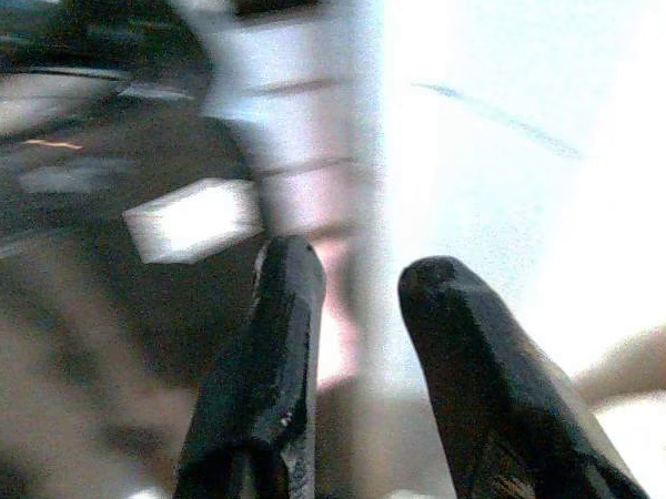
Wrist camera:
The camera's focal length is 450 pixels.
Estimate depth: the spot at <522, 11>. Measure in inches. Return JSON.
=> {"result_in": 7.4}
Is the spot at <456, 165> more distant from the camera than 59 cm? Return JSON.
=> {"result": false}
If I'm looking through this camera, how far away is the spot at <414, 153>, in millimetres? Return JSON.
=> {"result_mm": 274}
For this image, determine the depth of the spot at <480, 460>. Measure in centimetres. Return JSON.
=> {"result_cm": 6.5}
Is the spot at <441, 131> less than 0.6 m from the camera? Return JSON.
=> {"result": true}
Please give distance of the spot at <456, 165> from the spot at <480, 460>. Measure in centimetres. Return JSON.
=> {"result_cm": 21.0}
